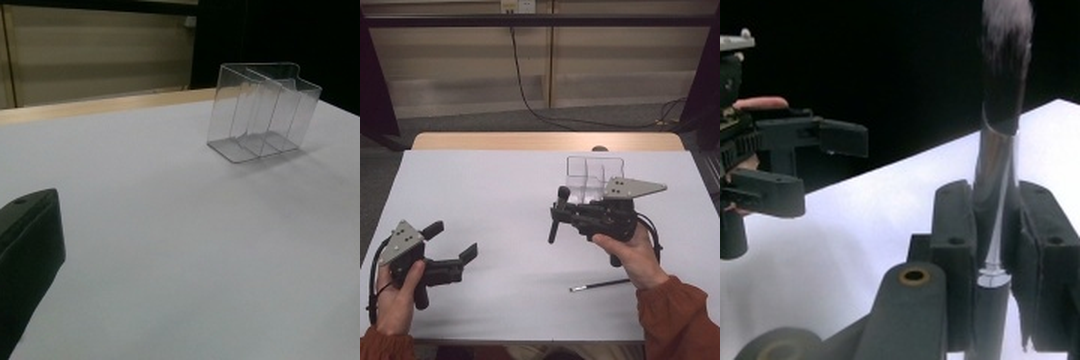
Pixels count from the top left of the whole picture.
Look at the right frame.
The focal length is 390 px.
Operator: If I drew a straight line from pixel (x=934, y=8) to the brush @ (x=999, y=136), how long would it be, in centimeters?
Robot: 88.4 centimeters
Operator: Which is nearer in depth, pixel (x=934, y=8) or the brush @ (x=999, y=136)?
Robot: the brush @ (x=999, y=136)
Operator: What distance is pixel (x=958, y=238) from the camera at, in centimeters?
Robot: 7.6 centimeters
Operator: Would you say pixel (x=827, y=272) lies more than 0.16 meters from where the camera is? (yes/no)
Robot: yes
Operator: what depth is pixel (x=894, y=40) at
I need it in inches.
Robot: 34.7 inches
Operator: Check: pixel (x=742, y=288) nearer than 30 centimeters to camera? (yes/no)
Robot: no
